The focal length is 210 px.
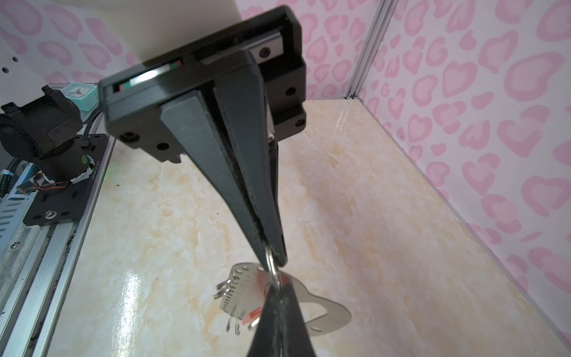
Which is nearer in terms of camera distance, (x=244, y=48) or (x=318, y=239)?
(x=244, y=48)

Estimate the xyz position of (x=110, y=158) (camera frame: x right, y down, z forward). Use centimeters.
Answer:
(-36.6, -4.0, 42.4)

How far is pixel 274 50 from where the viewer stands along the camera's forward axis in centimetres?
10.6

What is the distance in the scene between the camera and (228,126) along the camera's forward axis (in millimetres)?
89

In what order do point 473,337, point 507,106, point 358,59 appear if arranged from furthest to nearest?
point 358,59 > point 507,106 > point 473,337

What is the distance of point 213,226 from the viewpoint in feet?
1.198

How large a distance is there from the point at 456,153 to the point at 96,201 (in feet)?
2.449

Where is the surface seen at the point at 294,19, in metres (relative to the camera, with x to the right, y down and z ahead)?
(0.004, -0.071, 0.099)

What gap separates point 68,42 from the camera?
488mm

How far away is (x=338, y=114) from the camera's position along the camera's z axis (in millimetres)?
658

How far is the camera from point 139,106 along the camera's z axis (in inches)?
3.48

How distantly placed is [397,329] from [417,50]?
0.607m

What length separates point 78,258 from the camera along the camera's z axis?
0.301 meters

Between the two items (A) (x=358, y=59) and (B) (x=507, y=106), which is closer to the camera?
(B) (x=507, y=106)

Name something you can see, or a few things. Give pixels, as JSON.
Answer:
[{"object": "grey keyring", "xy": [325, 314]}]

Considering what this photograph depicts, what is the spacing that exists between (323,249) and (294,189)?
5.12 inches

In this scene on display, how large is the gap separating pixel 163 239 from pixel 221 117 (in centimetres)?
31.8

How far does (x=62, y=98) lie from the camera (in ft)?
0.993
